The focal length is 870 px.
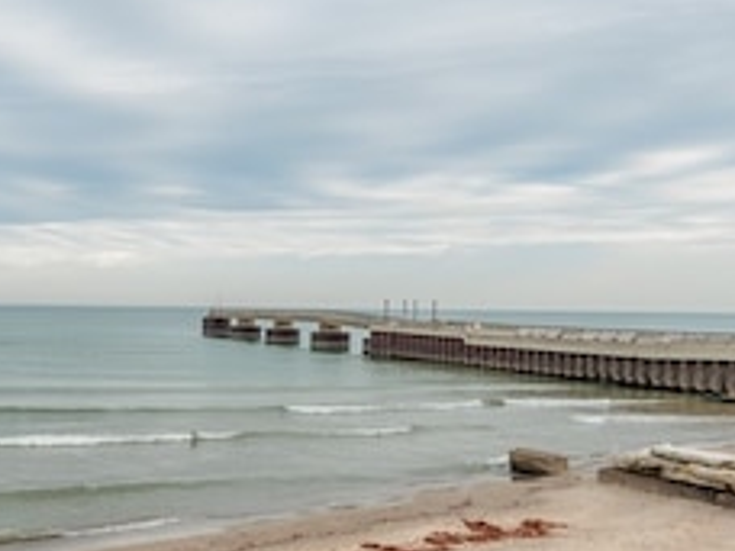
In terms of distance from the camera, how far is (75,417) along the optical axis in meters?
32.0

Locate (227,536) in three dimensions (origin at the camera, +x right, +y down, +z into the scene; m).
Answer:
(-2.76, 5.10, 16.34)

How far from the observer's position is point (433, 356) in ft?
230

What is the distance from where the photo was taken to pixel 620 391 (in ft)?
163

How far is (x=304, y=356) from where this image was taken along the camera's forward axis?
75266 mm

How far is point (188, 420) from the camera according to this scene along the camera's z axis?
32.4m

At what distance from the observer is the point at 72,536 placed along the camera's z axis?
16.0 m

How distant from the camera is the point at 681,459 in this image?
19223mm

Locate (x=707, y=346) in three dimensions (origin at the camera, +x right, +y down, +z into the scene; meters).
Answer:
(16.92, 4.15, 51.69)

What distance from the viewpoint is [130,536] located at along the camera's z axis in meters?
16.3

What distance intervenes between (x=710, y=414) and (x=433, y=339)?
30.6m

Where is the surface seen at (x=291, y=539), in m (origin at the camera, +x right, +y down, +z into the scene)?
(-1.50, 4.99, 16.06)

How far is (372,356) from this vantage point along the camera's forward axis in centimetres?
7477
